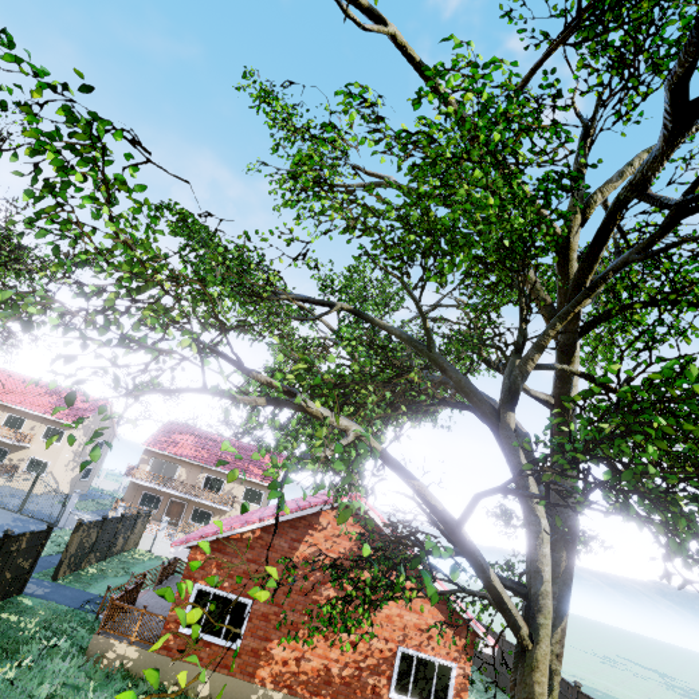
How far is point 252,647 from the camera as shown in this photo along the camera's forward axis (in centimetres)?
1418

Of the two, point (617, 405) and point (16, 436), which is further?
point (16, 436)

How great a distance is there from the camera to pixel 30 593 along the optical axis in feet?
55.9

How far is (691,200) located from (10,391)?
53637 mm

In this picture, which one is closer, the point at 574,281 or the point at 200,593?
the point at 574,281

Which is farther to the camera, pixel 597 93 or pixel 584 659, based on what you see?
pixel 584 659

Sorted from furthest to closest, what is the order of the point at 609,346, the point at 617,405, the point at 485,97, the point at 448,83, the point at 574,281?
the point at 609,346 → the point at 574,281 → the point at 617,405 → the point at 448,83 → the point at 485,97

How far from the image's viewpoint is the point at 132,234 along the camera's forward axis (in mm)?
3626

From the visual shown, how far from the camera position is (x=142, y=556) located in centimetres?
2824

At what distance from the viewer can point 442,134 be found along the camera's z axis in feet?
29.8

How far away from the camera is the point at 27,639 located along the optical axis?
43.9 ft

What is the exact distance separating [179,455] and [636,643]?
8078cm

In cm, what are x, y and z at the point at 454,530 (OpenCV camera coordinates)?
(146, 254, 631)

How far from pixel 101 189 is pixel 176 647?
49.9 feet

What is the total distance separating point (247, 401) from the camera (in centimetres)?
452

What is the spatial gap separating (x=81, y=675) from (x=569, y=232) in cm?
1916

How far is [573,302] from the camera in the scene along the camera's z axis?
23.2 feet

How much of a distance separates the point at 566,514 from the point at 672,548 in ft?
25.8

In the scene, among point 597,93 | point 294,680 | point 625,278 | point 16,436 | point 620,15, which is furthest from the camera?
point 16,436

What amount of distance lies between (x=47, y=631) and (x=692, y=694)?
56.7 m

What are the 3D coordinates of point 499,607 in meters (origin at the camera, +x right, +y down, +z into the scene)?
(2.07, 3.57, 6.32)

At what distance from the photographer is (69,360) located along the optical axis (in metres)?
3.35

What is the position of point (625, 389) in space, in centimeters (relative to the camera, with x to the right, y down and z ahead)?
(210, 30, 341)
